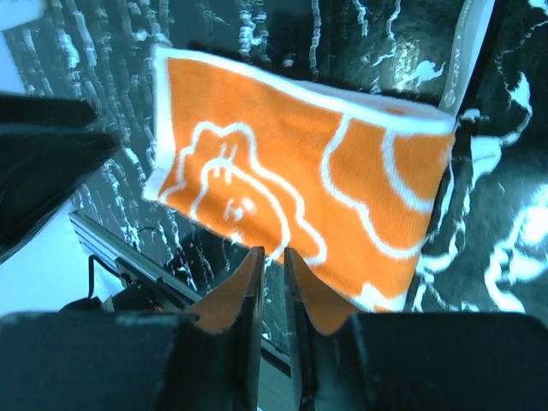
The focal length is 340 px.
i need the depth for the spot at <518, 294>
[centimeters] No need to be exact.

18 centimeters.

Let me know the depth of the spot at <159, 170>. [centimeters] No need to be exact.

31 centimeters.

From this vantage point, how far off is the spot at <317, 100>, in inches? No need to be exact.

7 inches.

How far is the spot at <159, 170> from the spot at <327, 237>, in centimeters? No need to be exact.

18 centimeters.

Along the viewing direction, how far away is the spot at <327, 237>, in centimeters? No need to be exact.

23 centimeters.

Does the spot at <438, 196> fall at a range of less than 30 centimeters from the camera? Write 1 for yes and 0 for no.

1

